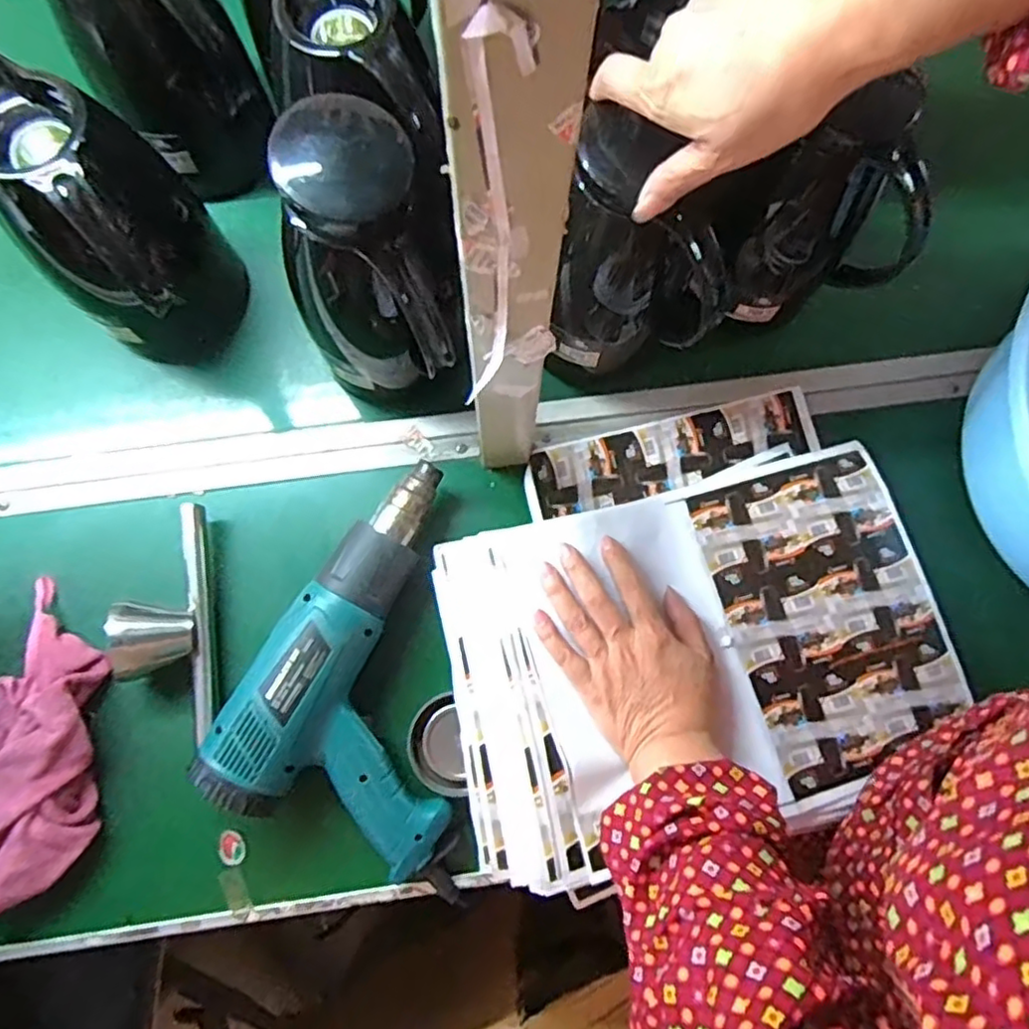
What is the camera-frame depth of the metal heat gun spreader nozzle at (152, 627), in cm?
50.4
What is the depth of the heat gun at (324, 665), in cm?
48.5
